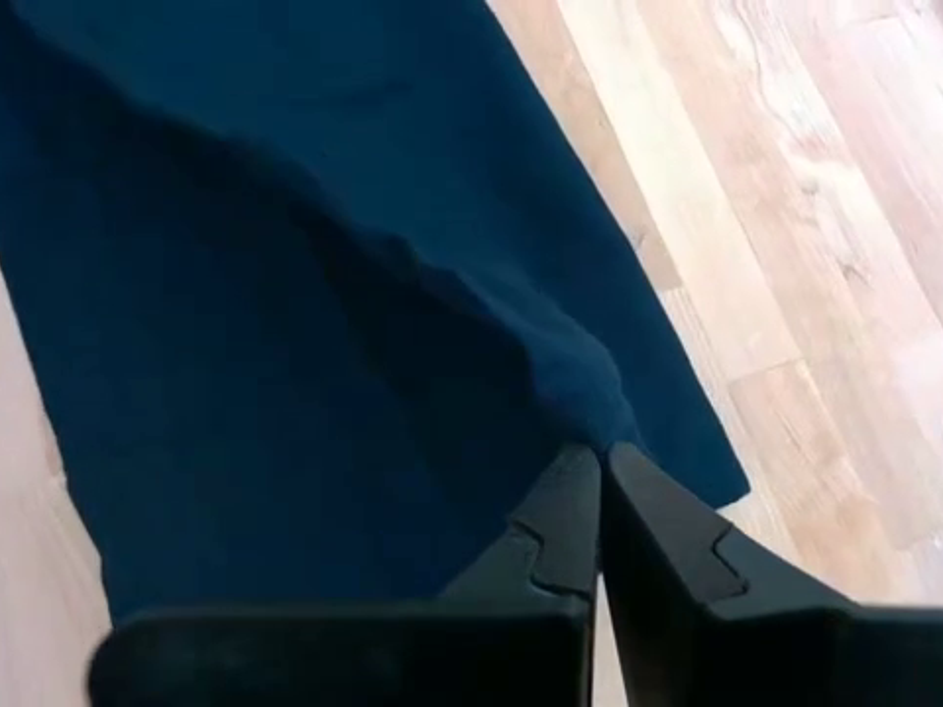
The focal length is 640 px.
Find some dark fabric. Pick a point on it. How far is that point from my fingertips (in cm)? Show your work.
Where the fingertips would meet: pixel (607, 464), depth ~ 10.9 cm
Dark fabric: pixel (340, 313), depth ~ 25.1 cm
Ahead = object depth - fingertip depth = 25.1 - 10.9 = 14.2 cm
Right of the fingertips ~ -9.1 cm
Down from the fingertips ~ -3.5 cm
Distance = sqrt(ahead**2 + right**2 + down**2) = sqrt(14.2**2 + (-9.1)**2 + (-3.5)**2) = 17.2 cm
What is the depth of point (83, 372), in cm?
22.3
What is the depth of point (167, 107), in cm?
25.4
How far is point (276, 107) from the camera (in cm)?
26.8
